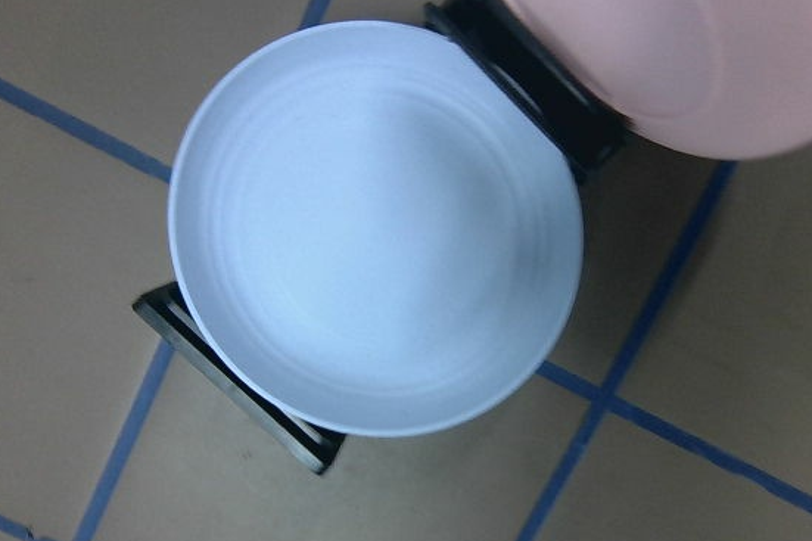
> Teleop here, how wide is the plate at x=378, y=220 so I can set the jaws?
20.4cm
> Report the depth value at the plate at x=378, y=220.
36.7cm
